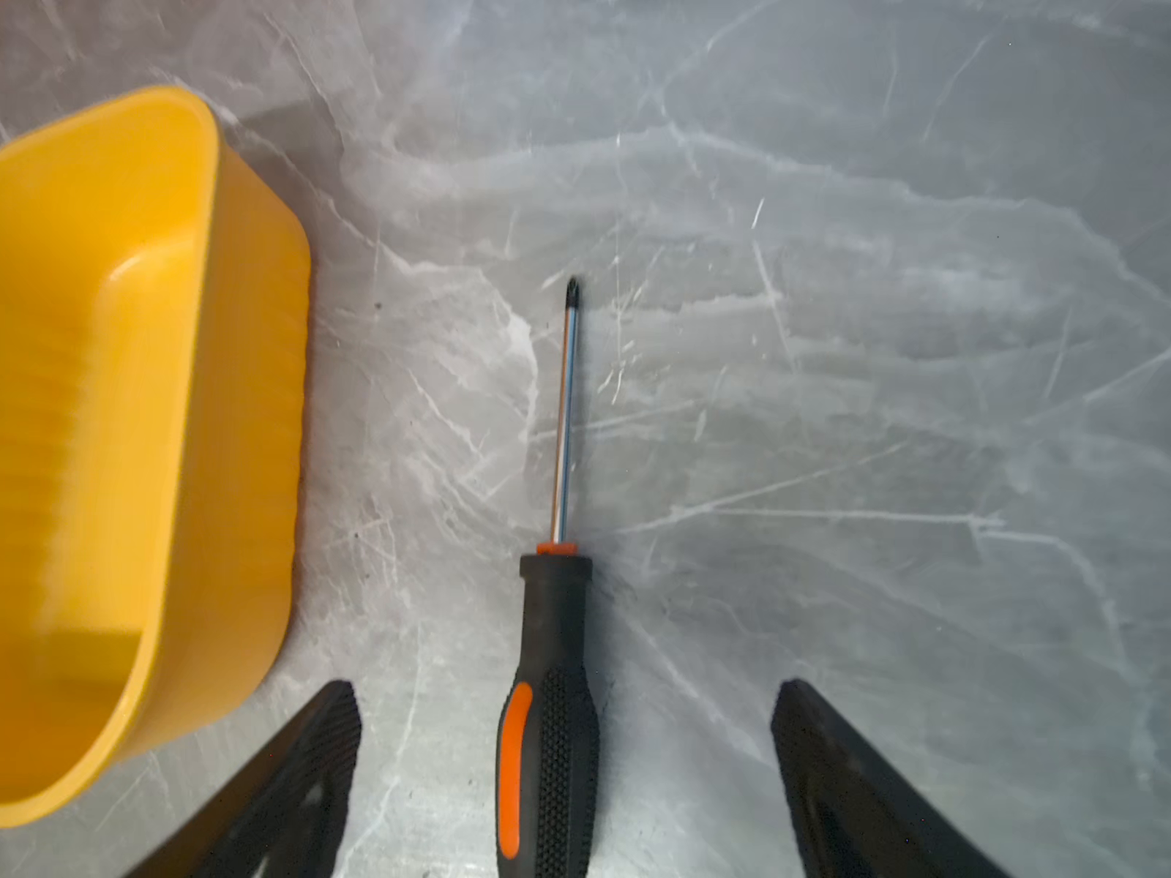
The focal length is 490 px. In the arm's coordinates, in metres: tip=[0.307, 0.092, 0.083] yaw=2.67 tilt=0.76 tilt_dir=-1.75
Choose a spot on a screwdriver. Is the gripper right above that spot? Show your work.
Screwdriver: pixel (549, 729)
Where the gripper would land: (633, 644)
Gap right in the picture ≈ -0.023 m
Gap up in the picture ≈ -0.019 m
Picture right, in the arm's axes = (cos(yaw), sin(yaw)) = (cos(2.67), sin(2.67)) = (-0.891, 0.454)
Picture up, in the arm's axes = (-sin(yaw), cos(yaw)) = (-0.454, -0.891)
Move = gap right × picture right + gap up × picture up = -0.023 × (-0.891, 0.454) + (-0.019) × (-0.454, -0.891) = (0.029, 0.006) m
Goal = tip + move = (0.307, 0.092) + (0.029, 0.006) = (0.336, 0.098) m
Distance to move = √(0.029² + 0.006²) = 0.030 m
Lined up (within 0.02 m)? 0.030 ≥ 0.02, so no
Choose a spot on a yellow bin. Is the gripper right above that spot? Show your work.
Yellow bin: pixel (100, 336)
Where the gripper would land: (633, 644)
Gap right in the picture ≈ -0.280 m
Gap up in the picture ≈ 0.138 m
Picture right, in the arm's axes = (cos(yaw), sin(yaw)) = (cos(2.67), sin(2.67)) = (-0.891, 0.454)
Picture up, in the arm's axes = (-sin(yaw), cos(yaw)) = (-0.454, -0.891)
Move = gap right × picture right + gap up × picture up = -0.280 × (-0.891, 0.454) + 0.138 × (-0.454, -0.891) = (0.187, -0.250) m
Goal = tip + move = (0.307, 0.092) + (0.187, -0.250) = (0.494, -0.158) m
Distance to move = √(0.187² + (-0.250)²) = 0.312 m
Lined up (within 0.02 m)? 0.312 ≥ 0.02, so no
